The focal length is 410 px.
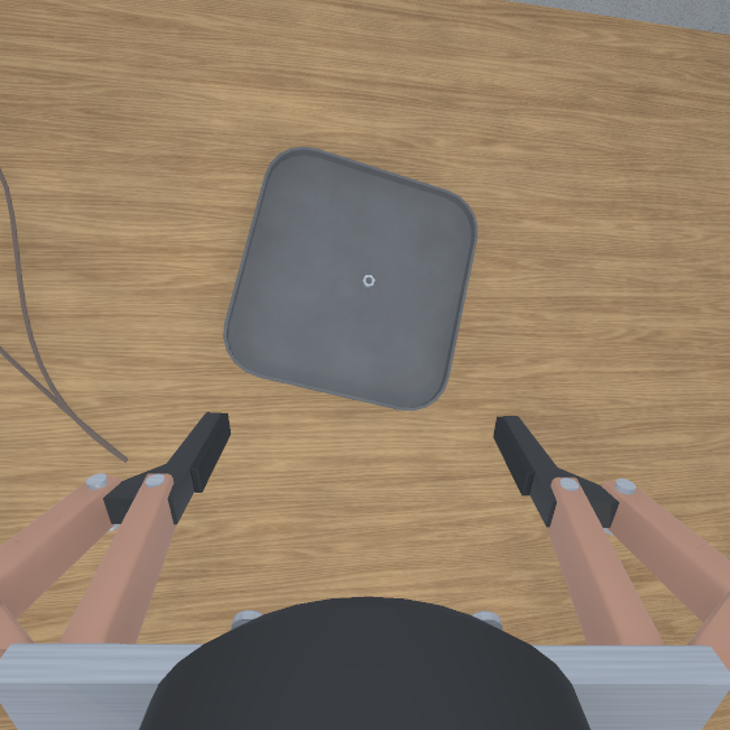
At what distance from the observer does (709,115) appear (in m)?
0.453

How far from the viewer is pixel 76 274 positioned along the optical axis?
1.093 feet

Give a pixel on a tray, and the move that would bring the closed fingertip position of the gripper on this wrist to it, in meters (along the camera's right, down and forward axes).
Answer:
(323,267), offset (-0.036, -0.107, 0.219)

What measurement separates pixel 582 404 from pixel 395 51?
0.386 meters

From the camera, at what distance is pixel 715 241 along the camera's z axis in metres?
0.441

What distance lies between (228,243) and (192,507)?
0.733 ft

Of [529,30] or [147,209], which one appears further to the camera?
[529,30]

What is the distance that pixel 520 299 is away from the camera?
1.303 ft

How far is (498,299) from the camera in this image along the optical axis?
1.291 ft

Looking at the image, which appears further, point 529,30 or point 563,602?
point 529,30

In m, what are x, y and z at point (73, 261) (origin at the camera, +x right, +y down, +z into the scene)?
(-0.236, -0.084, 0.334)

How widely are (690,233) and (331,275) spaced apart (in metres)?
0.386

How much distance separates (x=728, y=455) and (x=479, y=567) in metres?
0.289

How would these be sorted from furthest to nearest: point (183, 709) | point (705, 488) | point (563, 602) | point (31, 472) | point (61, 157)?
1. point (705, 488)
2. point (563, 602)
3. point (61, 157)
4. point (31, 472)
5. point (183, 709)

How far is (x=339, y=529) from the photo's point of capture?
0.352 metres

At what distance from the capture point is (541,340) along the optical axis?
1.304ft

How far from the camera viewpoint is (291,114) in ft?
1.226

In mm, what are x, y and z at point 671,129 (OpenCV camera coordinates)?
(331, -254, 443)
